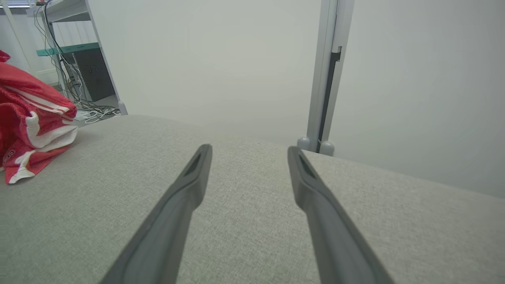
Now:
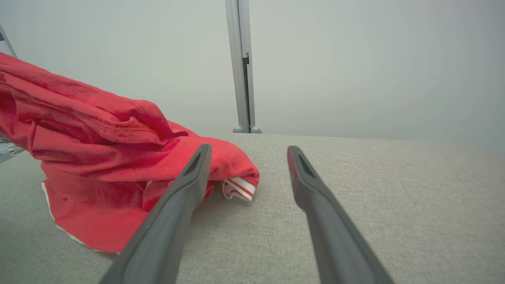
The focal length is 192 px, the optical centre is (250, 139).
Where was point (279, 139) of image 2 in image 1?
[391, 182]
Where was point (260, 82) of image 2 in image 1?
[349, 86]
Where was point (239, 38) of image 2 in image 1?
[333, 26]
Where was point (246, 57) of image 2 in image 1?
[337, 52]
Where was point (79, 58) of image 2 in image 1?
[151, 39]
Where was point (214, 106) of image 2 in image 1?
[281, 108]
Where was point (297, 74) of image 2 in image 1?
[408, 82]
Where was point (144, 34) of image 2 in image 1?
[218, 16]
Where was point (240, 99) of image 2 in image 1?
[316, 105]
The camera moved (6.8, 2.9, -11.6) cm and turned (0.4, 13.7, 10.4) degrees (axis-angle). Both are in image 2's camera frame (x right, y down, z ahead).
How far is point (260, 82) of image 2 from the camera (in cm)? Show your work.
In image 1: (349, 86)
Lens distortion: small
Without the rotation = (349, 86) rotated by (-0.4, -13.7, -10.4) degrees = (287, 80)
Disparity in x = 287 - 260 = 27 px
Pixels from centre = 287 - 250 = 37 px
Depth = (focal length * move right - pixels from centre * move ahead) / disparity = (192 * 6.8 - 37 * (-11.6)) / 27 = (1305.6 - (-429.2)) / 27 = 1734.8 / 27 = 64.3 cm
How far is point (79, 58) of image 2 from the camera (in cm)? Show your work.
In image 1: (151, 39)
Lens distortion: too large to triangulate
Estimated depth: about 72.1 cm
